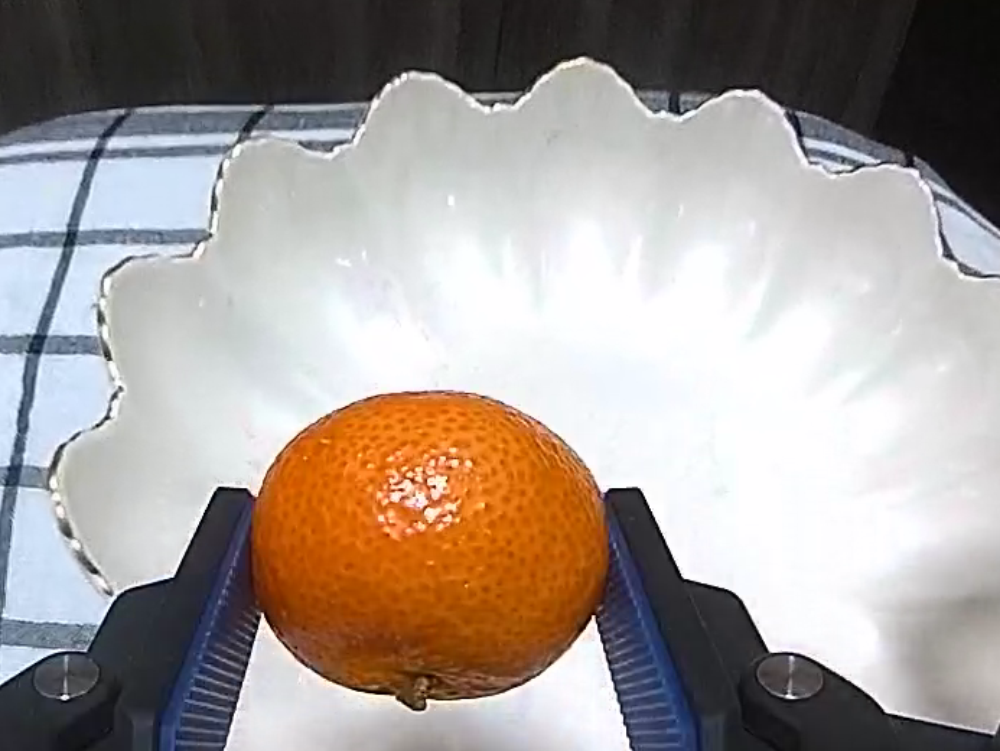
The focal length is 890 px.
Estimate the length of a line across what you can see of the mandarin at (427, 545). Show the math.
Physical size ≈ 4.2 cm
Opposite edges: (254, 579), (602, 512)
Size in pixels = sqrt((602 - 254)^2 + (579 - 512)^2) = 354 px
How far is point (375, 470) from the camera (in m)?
0.10
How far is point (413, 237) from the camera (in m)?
0.30
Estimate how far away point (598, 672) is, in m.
0.22
